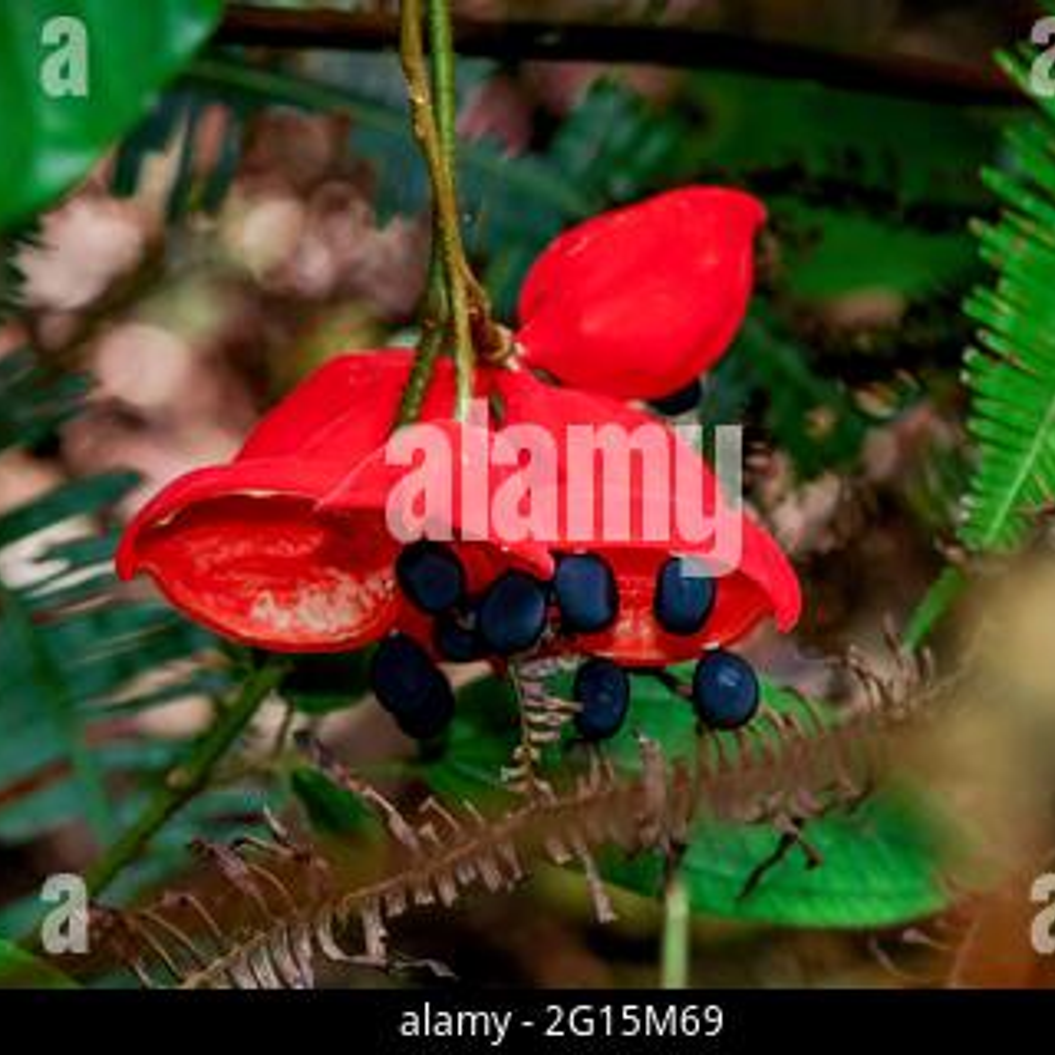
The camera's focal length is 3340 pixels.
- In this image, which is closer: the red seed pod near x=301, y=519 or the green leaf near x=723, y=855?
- the red seed pod
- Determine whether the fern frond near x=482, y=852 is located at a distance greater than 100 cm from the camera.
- no
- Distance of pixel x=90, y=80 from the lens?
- 48.5 cm
